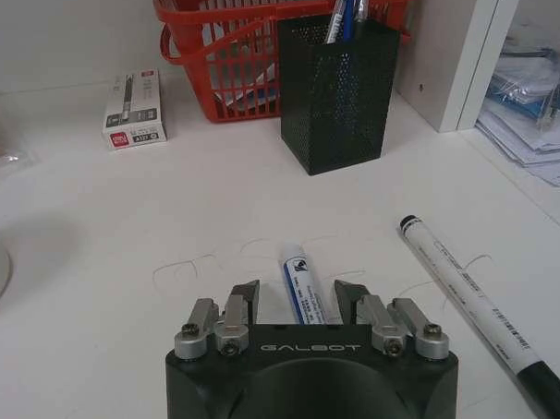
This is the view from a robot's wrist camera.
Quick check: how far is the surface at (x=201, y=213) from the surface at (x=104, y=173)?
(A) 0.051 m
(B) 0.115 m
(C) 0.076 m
(B)
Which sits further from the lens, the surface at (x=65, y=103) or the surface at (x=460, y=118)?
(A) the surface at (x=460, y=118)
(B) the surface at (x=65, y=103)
(B)
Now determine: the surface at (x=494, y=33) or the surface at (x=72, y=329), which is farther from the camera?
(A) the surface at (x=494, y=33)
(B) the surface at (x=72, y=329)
(A)
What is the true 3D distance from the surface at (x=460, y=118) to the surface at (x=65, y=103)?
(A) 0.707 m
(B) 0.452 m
(B)
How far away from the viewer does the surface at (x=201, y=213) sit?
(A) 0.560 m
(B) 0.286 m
(B)
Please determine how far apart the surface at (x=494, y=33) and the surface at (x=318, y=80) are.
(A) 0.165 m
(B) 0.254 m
(A)
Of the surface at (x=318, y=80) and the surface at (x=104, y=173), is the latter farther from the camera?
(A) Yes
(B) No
(A)
